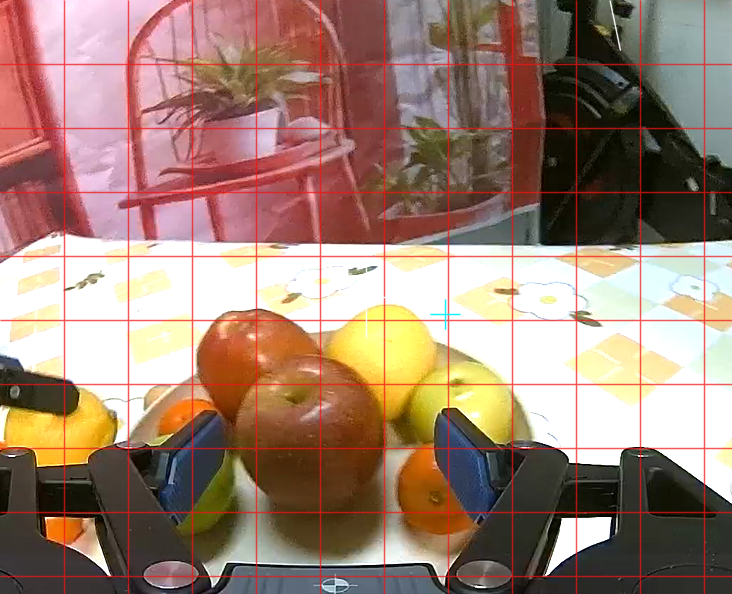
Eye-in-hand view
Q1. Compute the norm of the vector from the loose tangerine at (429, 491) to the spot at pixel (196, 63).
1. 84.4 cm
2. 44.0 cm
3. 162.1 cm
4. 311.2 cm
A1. 1. 84.4 cm

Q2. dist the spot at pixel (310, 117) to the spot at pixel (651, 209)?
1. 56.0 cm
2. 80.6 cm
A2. 2. 80.6 cm

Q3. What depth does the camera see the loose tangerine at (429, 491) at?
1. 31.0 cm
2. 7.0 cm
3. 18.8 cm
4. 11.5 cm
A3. 3. 18.8 cm

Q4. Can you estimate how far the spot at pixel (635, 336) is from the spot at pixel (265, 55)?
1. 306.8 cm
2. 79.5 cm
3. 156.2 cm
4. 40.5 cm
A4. 2. 79.5 cm

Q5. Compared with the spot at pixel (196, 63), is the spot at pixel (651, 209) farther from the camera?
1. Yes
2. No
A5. 1. Yes

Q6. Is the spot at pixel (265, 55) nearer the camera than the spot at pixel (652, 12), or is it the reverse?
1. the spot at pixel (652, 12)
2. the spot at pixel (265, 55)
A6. 2. the spot at pixel (265, 55)

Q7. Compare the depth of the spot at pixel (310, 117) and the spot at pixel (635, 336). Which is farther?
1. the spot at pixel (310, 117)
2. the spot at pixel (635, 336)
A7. 1. the spot at pixel (310, 117)

